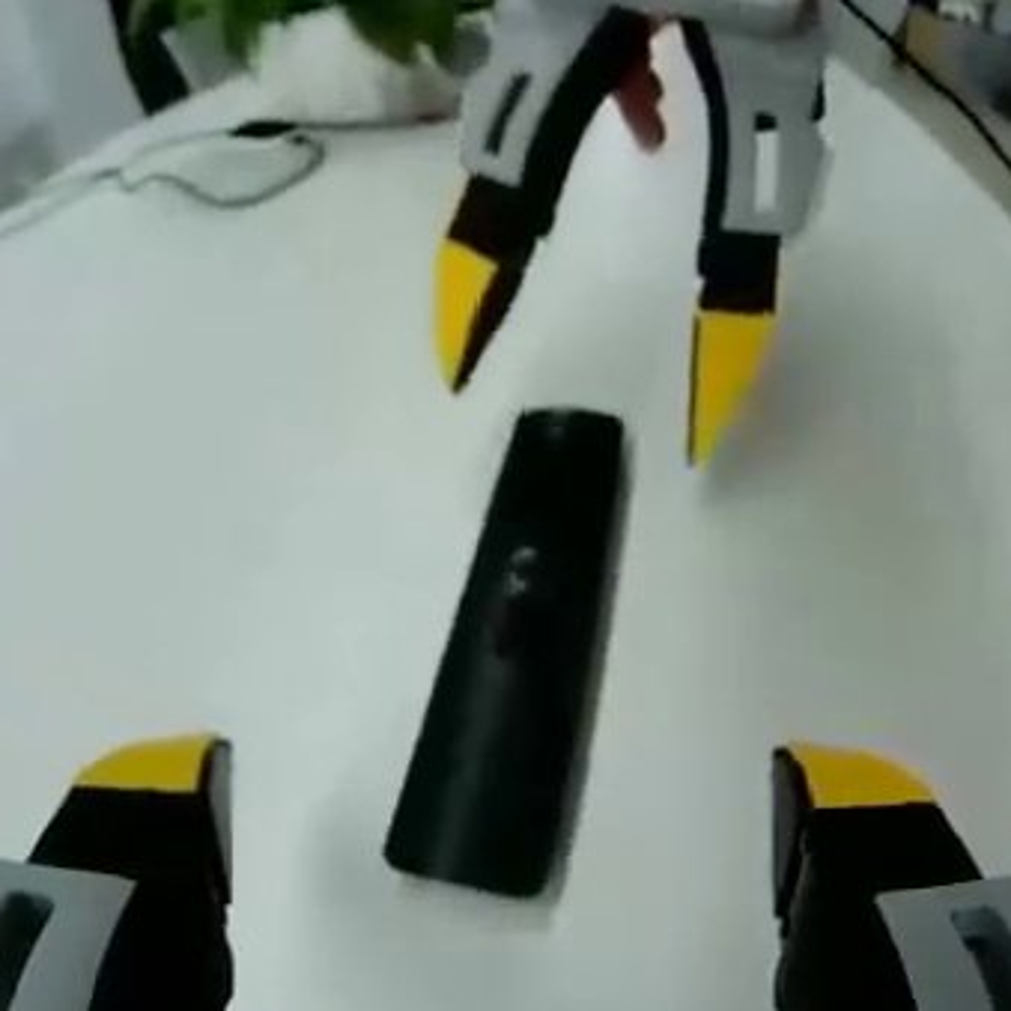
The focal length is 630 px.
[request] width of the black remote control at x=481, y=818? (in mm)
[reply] 38 millimeters
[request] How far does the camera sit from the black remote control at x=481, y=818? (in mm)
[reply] That's 125 millimeters.
